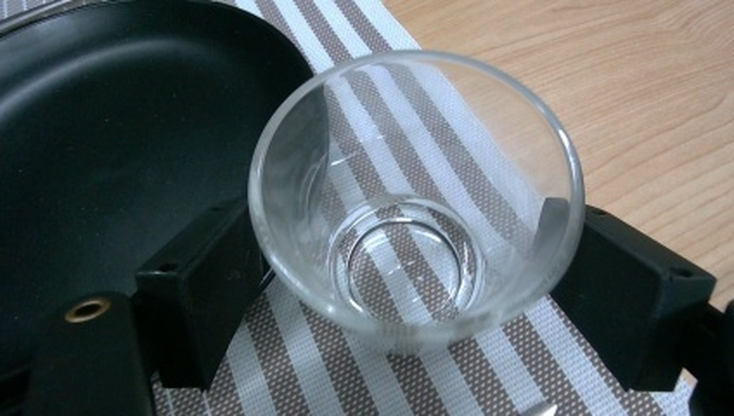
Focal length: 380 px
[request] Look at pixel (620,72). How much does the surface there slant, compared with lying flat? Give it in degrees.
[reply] 0°
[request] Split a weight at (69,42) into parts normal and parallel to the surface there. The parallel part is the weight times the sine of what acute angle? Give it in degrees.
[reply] 33°
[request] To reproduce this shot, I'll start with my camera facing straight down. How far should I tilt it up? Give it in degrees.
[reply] 26°
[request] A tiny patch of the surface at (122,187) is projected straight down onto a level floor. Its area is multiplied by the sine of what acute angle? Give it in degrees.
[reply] 88°
